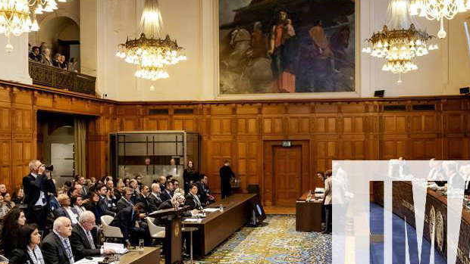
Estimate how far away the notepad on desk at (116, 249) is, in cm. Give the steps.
Opposite edges: (101, 247), (127, 249)
Actual span ≈ 34.2 cm
Span in the image = √((127 − 101)² + (249 − 247)²) = 26 px
Focal length ≈ 490 px
Depth = focal length × actual span ÷ span in the image = 490 × 34.2 ÷ 26 = 644.5 cm
